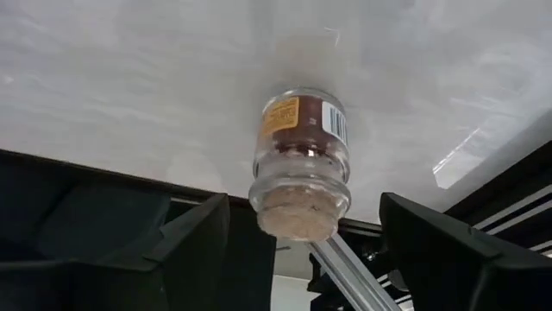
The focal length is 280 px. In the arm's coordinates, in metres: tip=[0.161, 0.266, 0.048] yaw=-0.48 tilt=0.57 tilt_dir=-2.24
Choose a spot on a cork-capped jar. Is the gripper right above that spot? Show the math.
Cork-capped jar: pixel (301, 164)
Spot straight below the gripper: (308, 204)
Error right in the picture ≈ -0.004 m
Error up in the picture ≈ 0.006 m
Picture right, in the arm's axes = (cos(yaw), sin(yaw)) = (cos(-0.48), sin(-0.48)) = (0.887, -0.462)
Picture up, in the arm's axes = (-sin(yaw), cos(yaw)) = (0.462, 0.887)
Move = error right * picture right + error up * picture up = -0.004 * (0.887, -0.462) + 0.006 * (0.462, 0.887) = (-0.001, 0.007) m
New position = tip + move = (0.161, 0.266) + (-0.001, 0.007) = (0.160, 0.273) m
Distance to move = sqrt((-0.001)^2 + 0.007^2) = 0.007 m
Lined up (within 0.02 m)? 0.007 < 0.02, so yes
